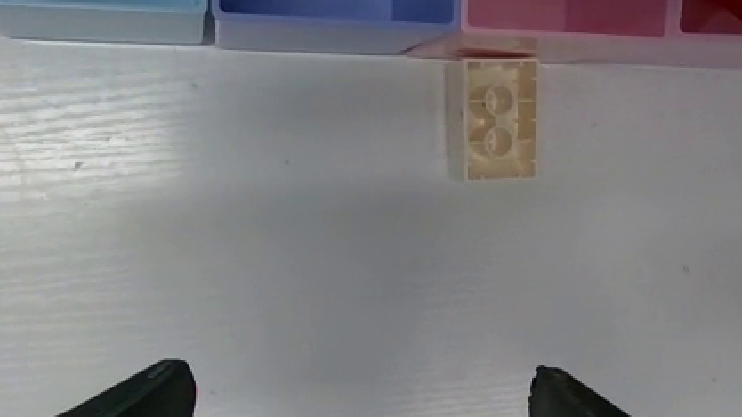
Scanning this image right to left, as in Arabic, would you reach the pale tan lego at (x=493, y=91) after or before the centre?

Before.

To reach the pale tan lego at (x=493, y=91) from the image centre, should the gripper move away from or towards the image's right edge?

Towards.

